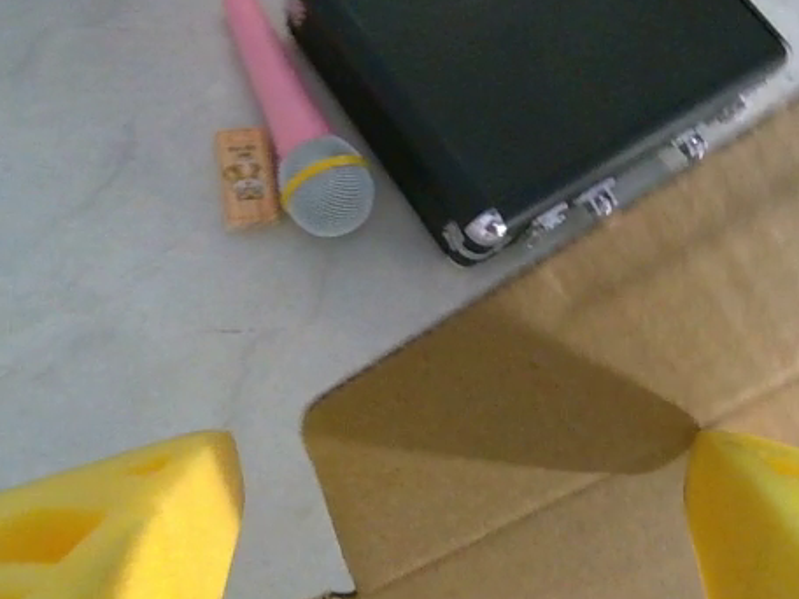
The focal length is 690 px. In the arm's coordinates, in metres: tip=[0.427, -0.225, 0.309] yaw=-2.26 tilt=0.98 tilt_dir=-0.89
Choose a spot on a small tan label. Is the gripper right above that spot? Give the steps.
Small tan label: pixel (246, 165)
Going straight down, the gripper lands at: (465, 471)
Offset right in the image ≈ -0.053 m
Offset up in the image ≈ 0.198 m
Image right, in the arm's axes = (cos(yaw), sin(yaw)) = (cos(-2.26), sin(-2.26)) = (-0.636, -0.772)
Image up, in the arm's axes = (-sin(yaw), cos(yaw)) = (0.772, -0.636)
Move = offset right × image right + offset up × image up = -0.053 × (-0.636, -0.772) + 0.198 × (0.772, -0.636) = (0.187, -0.085) m
Target = tip + move = (0.427, -0.225) + (0.187, -0.085) = (0.614, -0.310) m
Distance to move = √(0.187² + (-0.085)²) = 0.205 m
Lined up (within 0.02 m)? 0.205 ≥ 0.02, so no
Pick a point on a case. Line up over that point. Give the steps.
Case: pixel (517, 46)
Going straight down, the gripper lands at: (465, 471)
Offset right in the image ≈ 0.095 m
Offset up in the image ≈ 0.274 m
Image right, in the arm's axes = (cos(yaw), sin(yaw)) = (cos(-2.26), sin(-2.26)) = (-0.636, -0.772)
Image up, in the arm's axes = (-sin(yaw), cos(yaw)) = (0.772, -0.636)
Move = offset right × image right + offset up × image up = 0.095 × (-0.636, -0.772) + 0.274 × (0.772, -0.636) = (0.151, -0.248) m
Target = tip + move = (0.427, -0.225) + (0.151, -0.248) = (0.578, -0.473) m
Distance to move = √(0.151² + (-0.248)²) = 0.290 m
Lined up already (within 0.02 m)? 0.290 ≥ 0.02, so no
